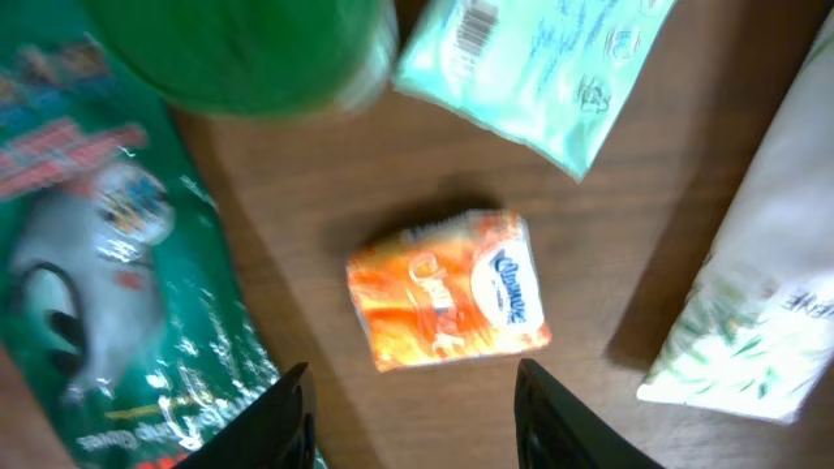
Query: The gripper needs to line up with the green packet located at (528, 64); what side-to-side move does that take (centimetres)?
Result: right 3.8 cm
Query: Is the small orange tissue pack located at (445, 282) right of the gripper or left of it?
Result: right
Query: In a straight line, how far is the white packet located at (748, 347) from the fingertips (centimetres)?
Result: 14.7 cm
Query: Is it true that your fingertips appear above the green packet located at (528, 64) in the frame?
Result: no
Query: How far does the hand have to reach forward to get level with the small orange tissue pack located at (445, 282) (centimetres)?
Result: 7.2 cm
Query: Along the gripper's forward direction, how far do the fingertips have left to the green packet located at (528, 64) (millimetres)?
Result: 84 mm
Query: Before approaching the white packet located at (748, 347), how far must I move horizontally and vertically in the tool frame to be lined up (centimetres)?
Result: right 13.0 cm and down 3.9 cm
